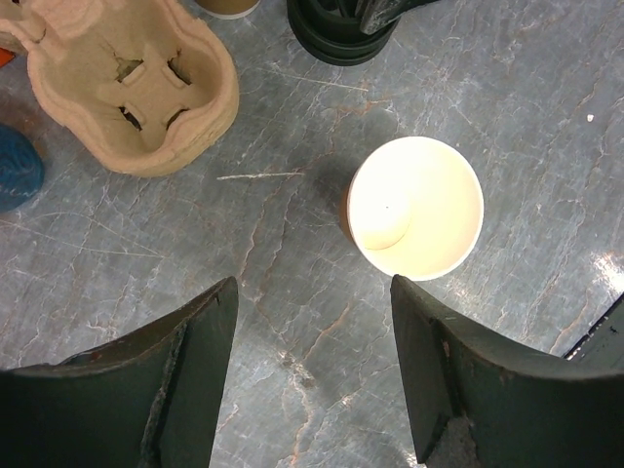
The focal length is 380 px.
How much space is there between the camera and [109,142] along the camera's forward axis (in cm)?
22.8

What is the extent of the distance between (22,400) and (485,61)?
1.264 feet

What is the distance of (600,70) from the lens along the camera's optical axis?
0.354 m

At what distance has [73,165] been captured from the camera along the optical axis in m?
0.288

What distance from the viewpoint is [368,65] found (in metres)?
0.320

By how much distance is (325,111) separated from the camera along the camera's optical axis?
0.316m

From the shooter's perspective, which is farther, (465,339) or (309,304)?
(309,304)

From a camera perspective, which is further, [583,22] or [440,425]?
[583,22]

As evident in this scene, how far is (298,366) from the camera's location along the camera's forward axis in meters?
0.319

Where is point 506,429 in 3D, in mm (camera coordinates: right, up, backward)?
(30, -31, -60)

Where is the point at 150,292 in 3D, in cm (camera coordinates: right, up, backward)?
(-13.1, -4.5, -29.9)

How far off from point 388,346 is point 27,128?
1.091 feet

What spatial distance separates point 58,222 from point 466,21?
14.76 inches

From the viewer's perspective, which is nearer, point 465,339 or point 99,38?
point 465,339

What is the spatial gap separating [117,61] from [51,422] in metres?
0.267

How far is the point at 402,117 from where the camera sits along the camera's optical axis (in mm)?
326

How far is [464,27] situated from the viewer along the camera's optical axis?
33.2 centimetres

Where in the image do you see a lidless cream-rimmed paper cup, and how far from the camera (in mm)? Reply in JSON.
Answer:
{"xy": [416, 207], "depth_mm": 313}
